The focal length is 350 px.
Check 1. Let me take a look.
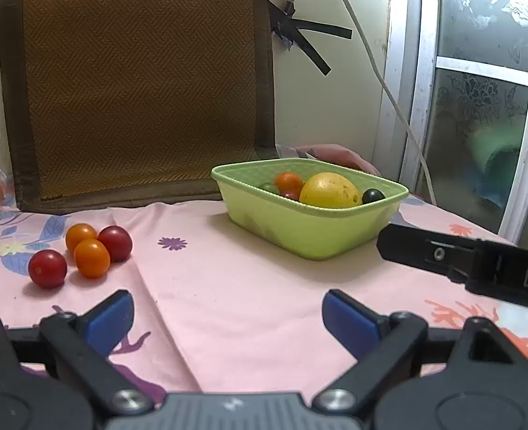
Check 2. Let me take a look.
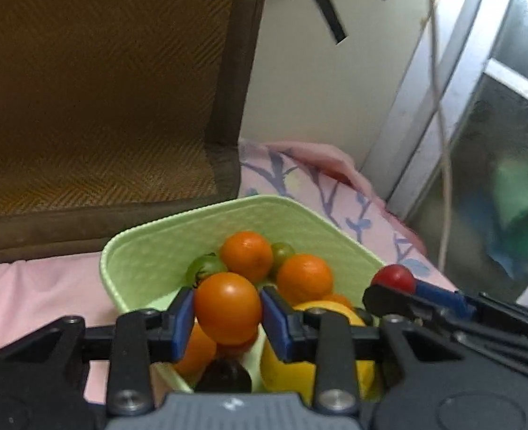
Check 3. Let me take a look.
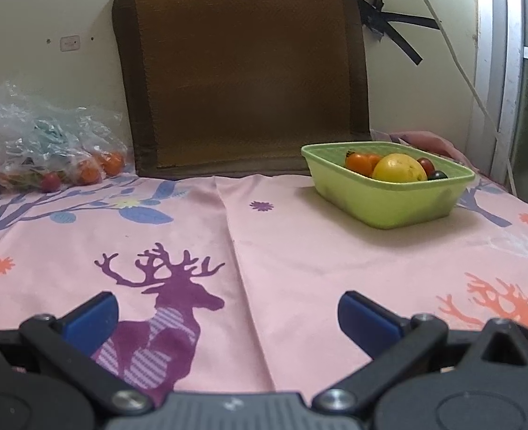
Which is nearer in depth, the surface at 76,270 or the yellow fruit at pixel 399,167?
the surface at 76,270
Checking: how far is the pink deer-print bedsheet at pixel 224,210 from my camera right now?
36.8 centimeters
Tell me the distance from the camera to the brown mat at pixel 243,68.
50.6 centimeters
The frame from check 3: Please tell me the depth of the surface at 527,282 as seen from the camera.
25.4 centimeters
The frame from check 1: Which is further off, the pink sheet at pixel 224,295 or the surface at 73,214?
the surface at 73,214
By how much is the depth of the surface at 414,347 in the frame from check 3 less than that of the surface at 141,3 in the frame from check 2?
13.7 centimeters
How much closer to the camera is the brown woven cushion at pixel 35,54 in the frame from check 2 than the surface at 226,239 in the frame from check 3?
12.5 centimeters
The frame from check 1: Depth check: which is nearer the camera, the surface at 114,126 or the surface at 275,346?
the surface at 275,346
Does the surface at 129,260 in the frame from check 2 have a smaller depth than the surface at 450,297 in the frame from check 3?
yes
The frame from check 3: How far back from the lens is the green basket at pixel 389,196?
31.6 centimeters
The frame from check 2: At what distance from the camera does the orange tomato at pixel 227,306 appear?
13.7 centimeters
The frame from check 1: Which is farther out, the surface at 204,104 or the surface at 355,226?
the surface at 204,104
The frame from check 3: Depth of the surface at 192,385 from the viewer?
17.3 centimeters
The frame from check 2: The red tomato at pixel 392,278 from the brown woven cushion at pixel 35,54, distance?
28.1 centimeters
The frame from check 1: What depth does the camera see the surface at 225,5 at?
43.5 centimeters
